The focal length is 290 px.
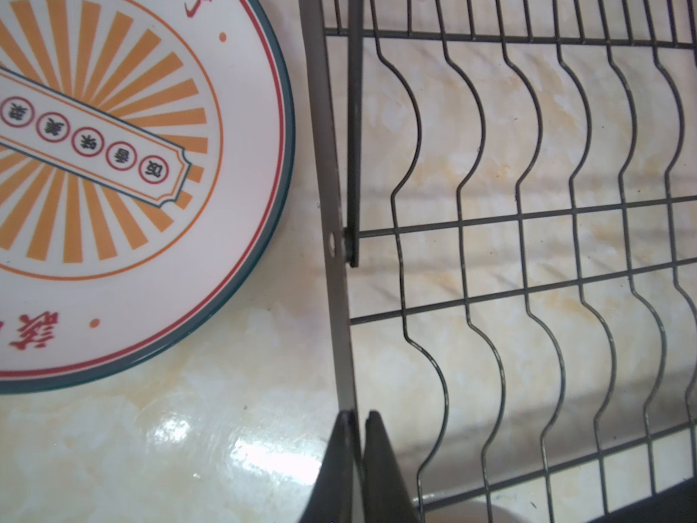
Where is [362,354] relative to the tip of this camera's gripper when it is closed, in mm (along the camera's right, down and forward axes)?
(4, -2, 66)

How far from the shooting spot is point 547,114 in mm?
175

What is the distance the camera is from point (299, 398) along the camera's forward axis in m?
0.156

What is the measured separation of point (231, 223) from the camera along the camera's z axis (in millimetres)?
141

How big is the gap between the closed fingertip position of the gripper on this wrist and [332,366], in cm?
6.5

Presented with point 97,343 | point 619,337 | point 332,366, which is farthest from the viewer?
point 619,337

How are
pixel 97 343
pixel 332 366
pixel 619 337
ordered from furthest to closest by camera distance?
pixel 619 337 > pixel 332 366 > pixel 97 343

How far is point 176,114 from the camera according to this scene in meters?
0.144

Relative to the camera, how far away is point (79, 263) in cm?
13.5

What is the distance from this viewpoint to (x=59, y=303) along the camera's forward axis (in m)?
0.131

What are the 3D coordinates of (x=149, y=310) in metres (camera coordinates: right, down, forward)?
(-0.089, 0.020, 0.134)

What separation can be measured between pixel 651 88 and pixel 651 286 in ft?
0.412

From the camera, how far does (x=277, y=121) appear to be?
0.462ft

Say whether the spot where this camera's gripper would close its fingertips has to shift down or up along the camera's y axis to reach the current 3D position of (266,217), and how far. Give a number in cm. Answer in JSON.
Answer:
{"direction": "up", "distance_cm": 7.0}

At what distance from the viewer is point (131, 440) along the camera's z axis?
0.142m

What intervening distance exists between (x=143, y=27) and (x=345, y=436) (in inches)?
7.38

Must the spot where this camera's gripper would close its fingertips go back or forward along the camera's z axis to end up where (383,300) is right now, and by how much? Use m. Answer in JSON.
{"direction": "forward", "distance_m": 0.068}

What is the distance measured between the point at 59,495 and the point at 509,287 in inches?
9.60

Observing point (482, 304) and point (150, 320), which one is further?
point (482, 304)

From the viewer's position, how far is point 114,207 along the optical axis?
0.139 meters

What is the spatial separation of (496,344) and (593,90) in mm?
165

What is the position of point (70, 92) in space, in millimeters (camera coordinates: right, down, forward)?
(-126, -72, 137)

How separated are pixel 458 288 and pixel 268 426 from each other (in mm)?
124

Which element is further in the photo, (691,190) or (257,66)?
(691,190)

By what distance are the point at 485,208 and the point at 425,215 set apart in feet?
0.121

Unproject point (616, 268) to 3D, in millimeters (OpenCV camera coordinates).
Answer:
(173, 4, 181)
